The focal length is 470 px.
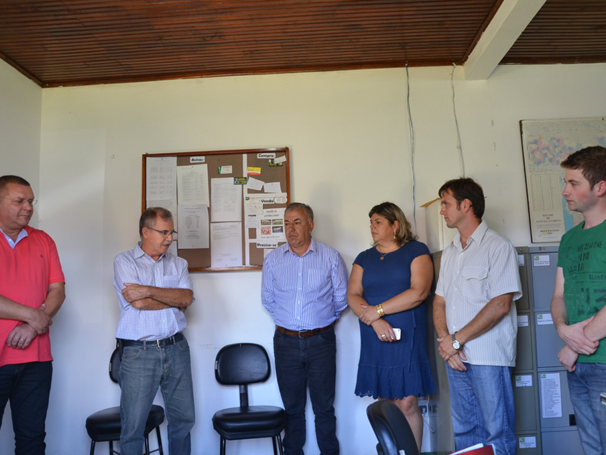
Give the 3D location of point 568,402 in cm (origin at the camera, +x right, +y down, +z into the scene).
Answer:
(164, 108, 288)

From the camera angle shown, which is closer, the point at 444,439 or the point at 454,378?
the point at 454,378

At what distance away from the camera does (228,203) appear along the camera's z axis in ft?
11.9

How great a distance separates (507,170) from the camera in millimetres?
3600

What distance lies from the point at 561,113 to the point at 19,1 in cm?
382

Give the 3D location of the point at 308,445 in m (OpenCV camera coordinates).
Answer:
(0.04, 1.57, 3.39)

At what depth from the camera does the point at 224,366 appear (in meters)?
3.32

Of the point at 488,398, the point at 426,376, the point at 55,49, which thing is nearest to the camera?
the point at 488,398

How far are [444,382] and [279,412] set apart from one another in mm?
1065

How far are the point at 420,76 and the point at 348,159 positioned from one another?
88 cm

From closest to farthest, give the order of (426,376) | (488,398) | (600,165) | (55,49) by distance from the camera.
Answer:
(600,165) < (488,398) < (426,376) < (55,49)

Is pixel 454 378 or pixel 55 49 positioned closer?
pixel 454 378

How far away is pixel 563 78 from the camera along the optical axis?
3.69 m

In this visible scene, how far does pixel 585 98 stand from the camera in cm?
366

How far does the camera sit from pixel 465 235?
2601 mm

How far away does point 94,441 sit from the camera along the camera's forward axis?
2.85 metres

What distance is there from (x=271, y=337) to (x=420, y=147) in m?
1.85

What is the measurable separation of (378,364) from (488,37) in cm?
227

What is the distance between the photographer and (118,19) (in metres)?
2.99

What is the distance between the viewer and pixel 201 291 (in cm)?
358

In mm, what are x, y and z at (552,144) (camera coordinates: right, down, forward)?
(1923, -639, 3595)

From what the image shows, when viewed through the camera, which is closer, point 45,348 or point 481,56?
point 45,348

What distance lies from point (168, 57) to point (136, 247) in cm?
151
